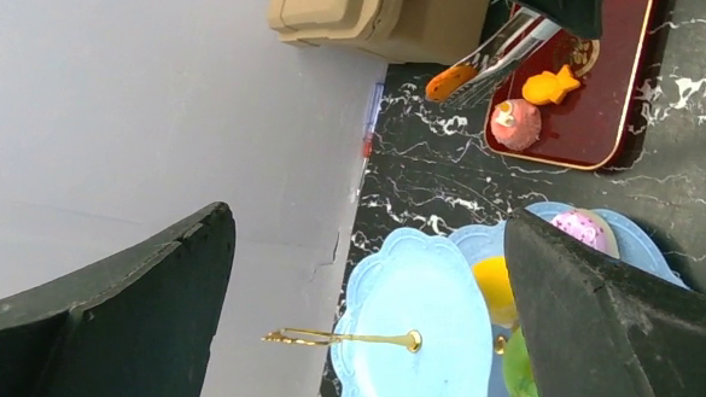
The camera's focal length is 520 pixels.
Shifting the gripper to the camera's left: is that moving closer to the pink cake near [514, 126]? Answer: no
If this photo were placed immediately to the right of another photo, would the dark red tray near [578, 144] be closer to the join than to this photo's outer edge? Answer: no
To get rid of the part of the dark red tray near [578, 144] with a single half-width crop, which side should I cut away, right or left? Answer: right
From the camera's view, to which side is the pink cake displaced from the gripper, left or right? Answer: right
